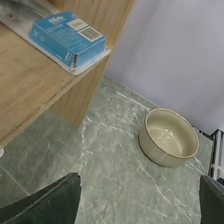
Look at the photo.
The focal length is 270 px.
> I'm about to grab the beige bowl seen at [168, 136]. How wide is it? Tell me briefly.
Close to 14.2cm.
